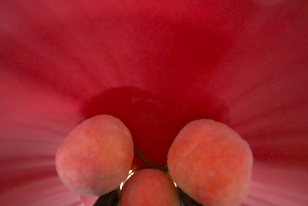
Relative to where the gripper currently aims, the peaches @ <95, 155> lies 2.6 centimetres to the left and 4.4 centimetres up.
